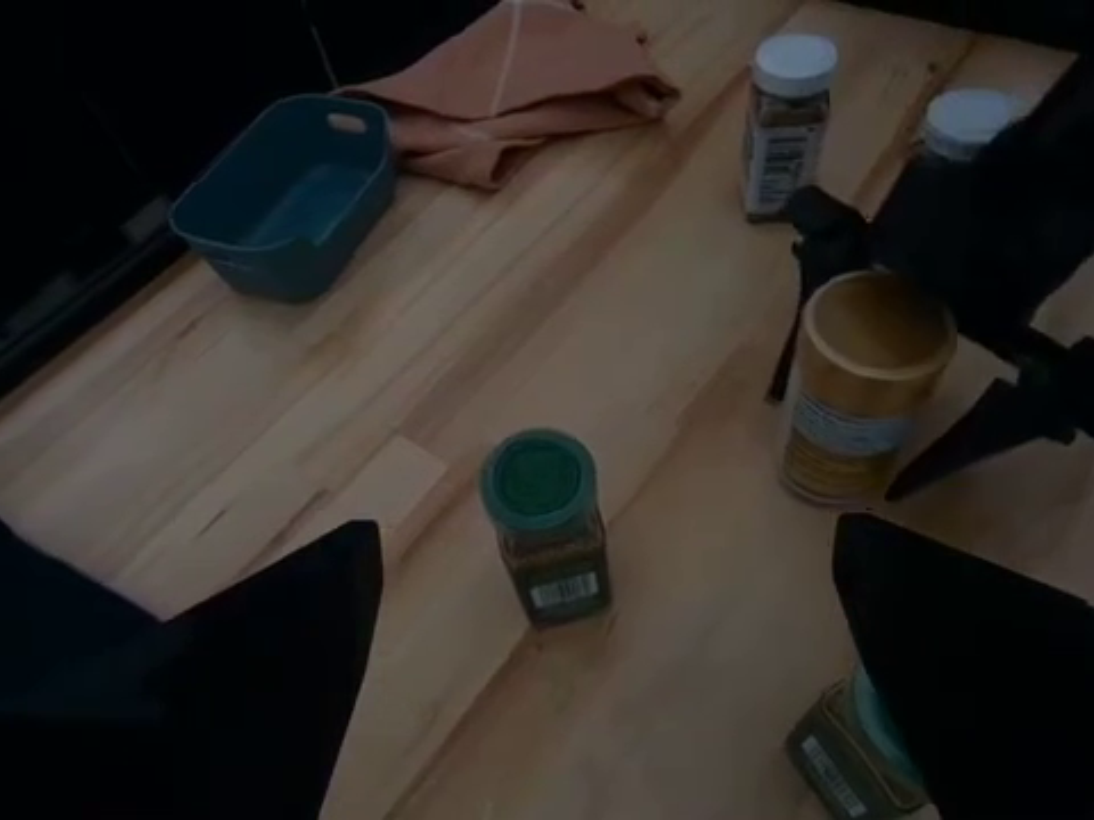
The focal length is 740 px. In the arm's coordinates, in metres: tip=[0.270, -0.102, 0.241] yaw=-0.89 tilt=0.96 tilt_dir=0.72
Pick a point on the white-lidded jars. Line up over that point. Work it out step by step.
White-lidded jars: at (972, 126)
Going straight down, the gripper lands at: (601, 798)
Error right in the image ~ 0.194 m
Error up in the image ~ 0.276 m
Image right, in the arm's axes = (cos(yaw), sin(yaw)) = (cos(-0.89), sin(-0.89)) = (0.629, -0.777)
Image up, in the arm's axes = (-sin(yaw), cos(yaw)) = (0.777, 0.629)
Move = error right * image right + error up * image up = 0.194 * (0.629, -0.777) + 0.276 * (0.777, 0.629) = (0.336, 0.023) m
Goal = tip + move = (0.270, -0.102) + (0.336, 0.023) = (0.606, -0.079) m
Distance to move = sqrt(0.336**2 + 0.023**2) = 0.337 m
Lined up to begin with (within 0.02 m)? 0.337 >= 0.02, so no
